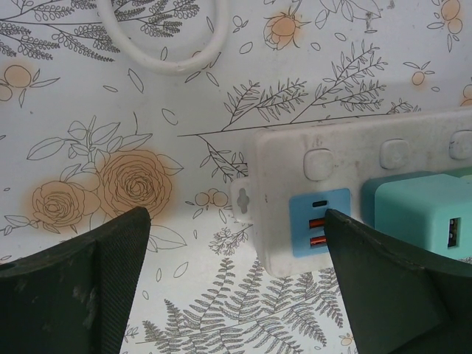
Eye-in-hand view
Euclidean distance, fingertips → the blue USB block at x=307, y=208?
[A] 2 centimeters [B] 4 centimeters
B

